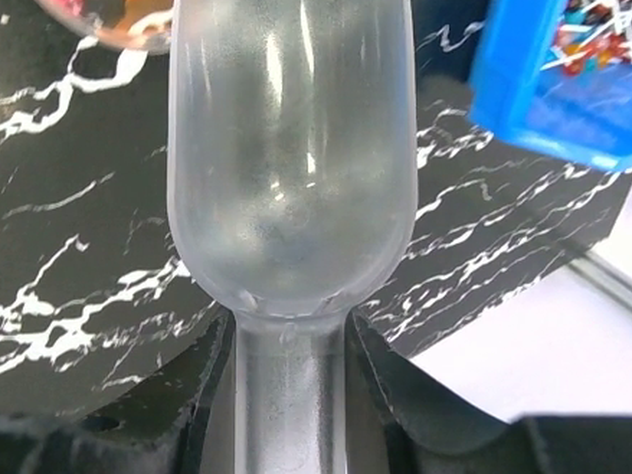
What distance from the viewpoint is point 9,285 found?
0.929ft

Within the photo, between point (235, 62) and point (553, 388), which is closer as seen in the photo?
point (235, 62)

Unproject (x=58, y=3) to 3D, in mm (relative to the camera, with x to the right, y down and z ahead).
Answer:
(-98, -89, 209)

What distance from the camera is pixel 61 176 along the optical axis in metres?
0.266

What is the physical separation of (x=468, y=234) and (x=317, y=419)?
417 millimetres

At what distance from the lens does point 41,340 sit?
12.37 inches

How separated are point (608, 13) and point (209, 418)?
1.449 ft

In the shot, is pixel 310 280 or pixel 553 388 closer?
pixel 310 280

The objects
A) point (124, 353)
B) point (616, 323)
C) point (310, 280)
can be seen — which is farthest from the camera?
point (616, 323)

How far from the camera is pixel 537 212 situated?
0.567 m

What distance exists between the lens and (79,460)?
42 millimetres

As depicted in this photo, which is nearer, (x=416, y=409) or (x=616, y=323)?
(x=416, y=409)

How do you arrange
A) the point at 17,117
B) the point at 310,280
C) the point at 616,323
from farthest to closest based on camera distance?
the point at 616,323 > the point at 17,117 > the point at 310,280

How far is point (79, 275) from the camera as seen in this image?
0.999 feet

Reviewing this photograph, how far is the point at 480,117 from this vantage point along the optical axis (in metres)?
0.368

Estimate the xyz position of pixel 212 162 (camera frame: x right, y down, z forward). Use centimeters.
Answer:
(-2.2, -1.6, 11.9)

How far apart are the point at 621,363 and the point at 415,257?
12.87 inches

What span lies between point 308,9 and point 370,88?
0.069 ft

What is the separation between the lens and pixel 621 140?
0.354 m

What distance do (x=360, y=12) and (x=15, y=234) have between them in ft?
0.726

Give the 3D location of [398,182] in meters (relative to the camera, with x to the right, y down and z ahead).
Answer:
(0.018, -0.012, 0.127)

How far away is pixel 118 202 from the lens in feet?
0.958

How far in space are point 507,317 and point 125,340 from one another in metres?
0.480
